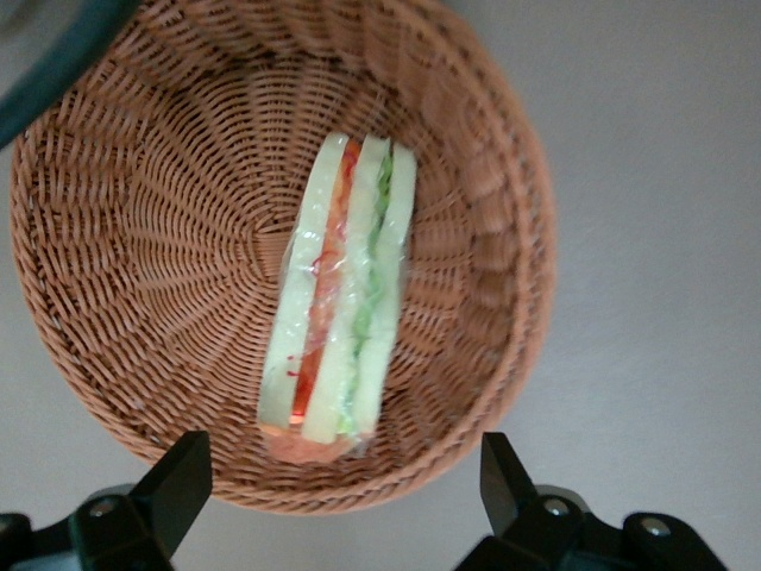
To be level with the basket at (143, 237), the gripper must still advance 13.9 centimetres.
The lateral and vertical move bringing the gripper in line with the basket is 13.9 centimetres to the left and 6.5 centimetres up.
